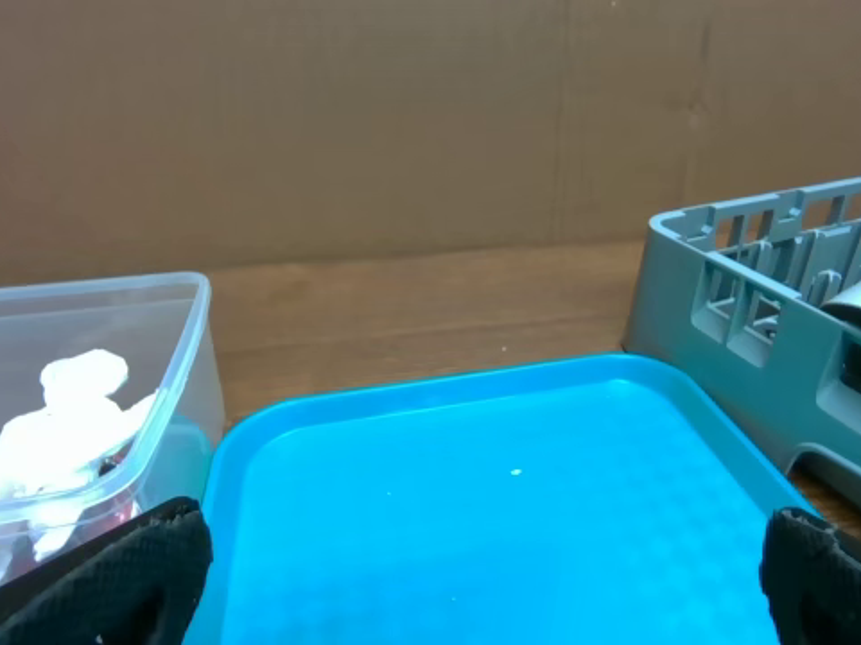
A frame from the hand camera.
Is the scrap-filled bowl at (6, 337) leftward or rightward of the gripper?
With the gripper as reference, the scrap-filled bowl at (6, 337) sits to the left.
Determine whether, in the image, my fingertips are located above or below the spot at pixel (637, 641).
In the image, the fingertips are above the spot at pixel (637, 641).
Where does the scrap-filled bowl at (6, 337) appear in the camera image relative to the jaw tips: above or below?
In the camera image, the scrap-filled bowl at (6, 337) is above the jaw tips.
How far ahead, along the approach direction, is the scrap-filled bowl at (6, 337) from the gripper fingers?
Looking down the gripper's axis, the fingertips are behind the scrap-filled bowl at (6, 337) by 221 mm.
